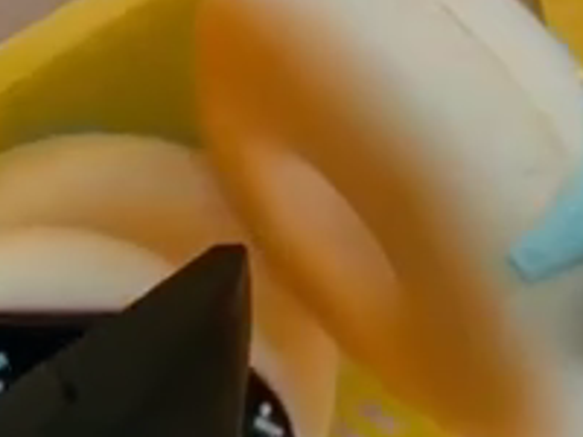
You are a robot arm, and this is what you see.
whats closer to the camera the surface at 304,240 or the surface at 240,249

The surface at 240,249, I think.

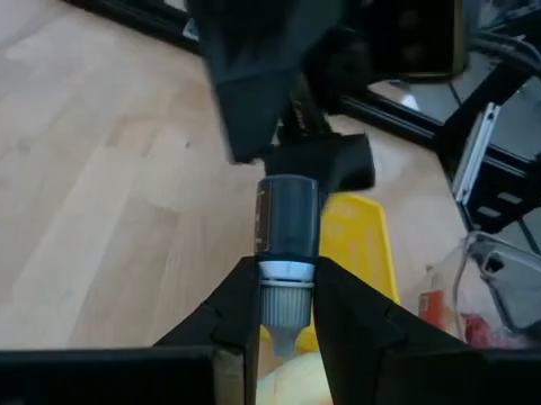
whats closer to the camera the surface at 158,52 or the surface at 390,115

The surface at 158,52, I think.

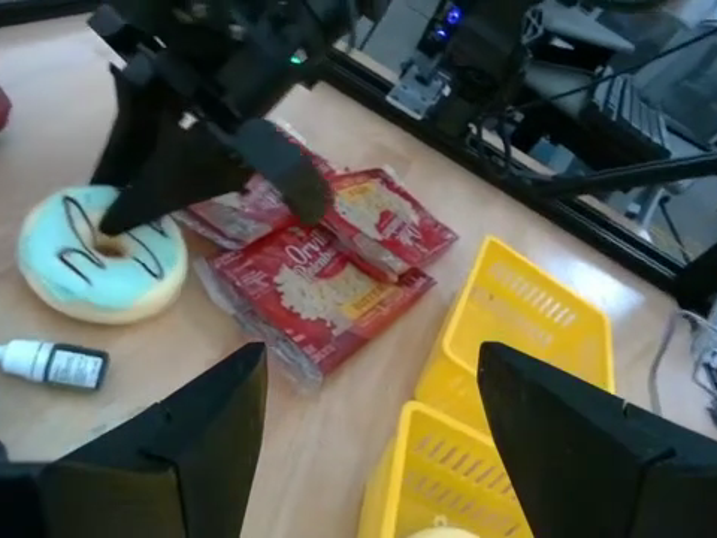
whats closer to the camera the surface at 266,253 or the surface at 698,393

The surface at 266,253, I think.

